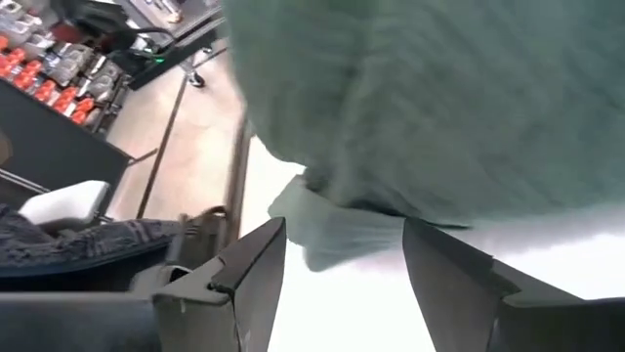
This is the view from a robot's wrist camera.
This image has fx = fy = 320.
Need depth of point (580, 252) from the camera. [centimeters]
About 13.1 centimeters
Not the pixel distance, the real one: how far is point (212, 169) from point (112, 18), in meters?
About 1.369 meters
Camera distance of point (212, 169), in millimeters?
About 1772 millimeters
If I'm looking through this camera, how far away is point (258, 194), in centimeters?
About 25.0 centimeters
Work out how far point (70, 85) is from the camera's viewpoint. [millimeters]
About 2799 millimeters
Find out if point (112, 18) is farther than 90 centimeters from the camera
No
